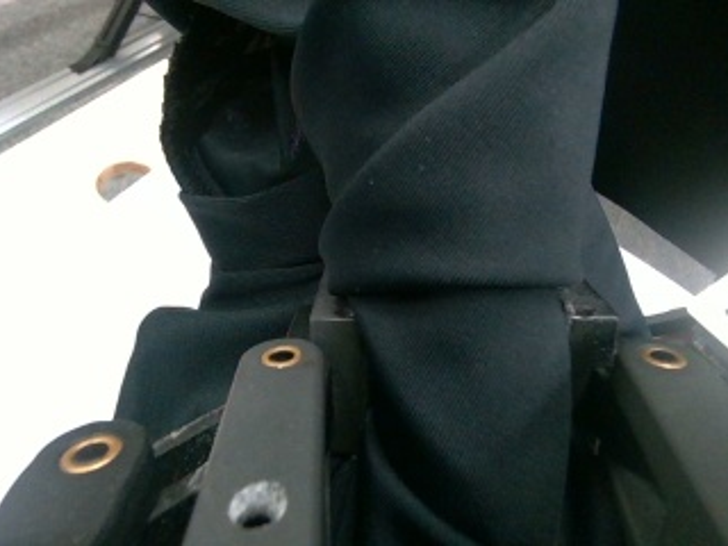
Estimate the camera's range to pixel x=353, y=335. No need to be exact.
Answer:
0.08 m from the camera.
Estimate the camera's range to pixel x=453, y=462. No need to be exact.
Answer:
0.07 m from the camera.
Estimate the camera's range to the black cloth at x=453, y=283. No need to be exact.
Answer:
0.07 m from the camera.
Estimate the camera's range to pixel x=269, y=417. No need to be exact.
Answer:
0.06 m from the camera.
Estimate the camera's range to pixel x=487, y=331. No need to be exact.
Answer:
0.07 m from the camera.
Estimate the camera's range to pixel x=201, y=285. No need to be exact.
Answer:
0.37 m from the camera.
